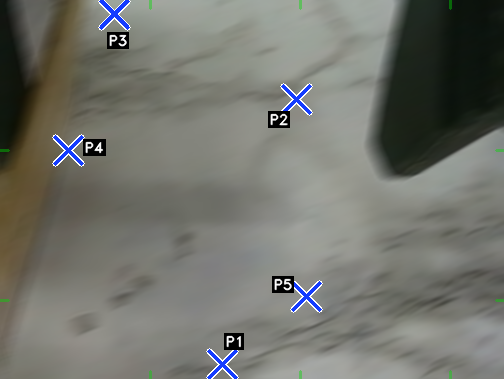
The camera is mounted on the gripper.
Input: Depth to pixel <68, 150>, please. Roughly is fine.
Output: About 19 cm from the camera.
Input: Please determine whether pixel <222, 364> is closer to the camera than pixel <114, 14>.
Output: yes
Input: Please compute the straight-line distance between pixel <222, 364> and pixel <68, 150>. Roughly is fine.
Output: Straight line: 7 cm.
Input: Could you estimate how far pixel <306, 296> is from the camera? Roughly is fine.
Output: The depth is 19 cm.
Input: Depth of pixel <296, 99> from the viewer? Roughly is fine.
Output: Somewhere near 21 cm.
